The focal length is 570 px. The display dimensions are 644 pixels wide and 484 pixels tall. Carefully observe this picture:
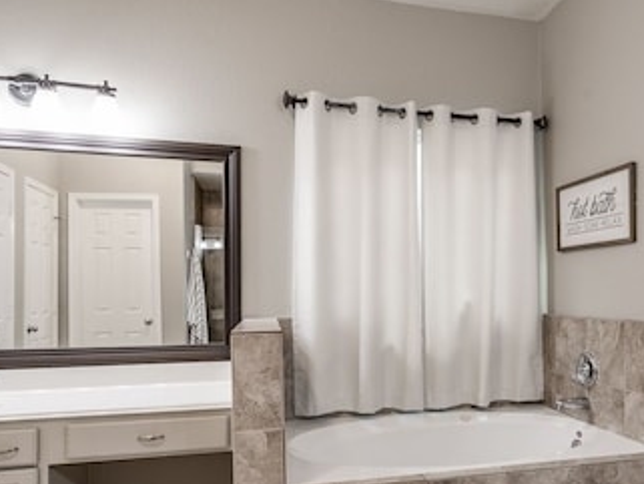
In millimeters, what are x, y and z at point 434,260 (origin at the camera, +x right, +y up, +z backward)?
(569, -90, -2803)

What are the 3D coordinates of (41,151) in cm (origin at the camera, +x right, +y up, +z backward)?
(-116, 37, -279)

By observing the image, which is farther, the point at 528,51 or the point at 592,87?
the point at 528,51

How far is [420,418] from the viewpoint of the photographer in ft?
8.67

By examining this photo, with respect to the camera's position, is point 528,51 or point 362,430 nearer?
point 362,430

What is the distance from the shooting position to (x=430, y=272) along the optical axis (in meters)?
2.80

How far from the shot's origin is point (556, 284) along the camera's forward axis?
2.80 meters

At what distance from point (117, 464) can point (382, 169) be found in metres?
1.82

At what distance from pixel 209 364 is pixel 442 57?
1923 mm

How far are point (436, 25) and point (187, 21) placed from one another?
3.94 ft

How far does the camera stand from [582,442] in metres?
2.15

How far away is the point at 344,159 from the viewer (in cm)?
279

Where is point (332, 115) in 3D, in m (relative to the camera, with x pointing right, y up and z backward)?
(0.07, 0.60, -2.82)

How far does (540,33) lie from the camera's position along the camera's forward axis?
3.05 meters

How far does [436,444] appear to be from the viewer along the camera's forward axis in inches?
102

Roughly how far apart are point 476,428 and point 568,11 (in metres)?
2.10

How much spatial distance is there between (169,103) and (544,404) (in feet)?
7.65

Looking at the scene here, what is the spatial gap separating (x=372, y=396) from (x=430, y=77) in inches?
64.8

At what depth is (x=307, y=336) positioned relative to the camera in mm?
2704

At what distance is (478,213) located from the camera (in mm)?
2820
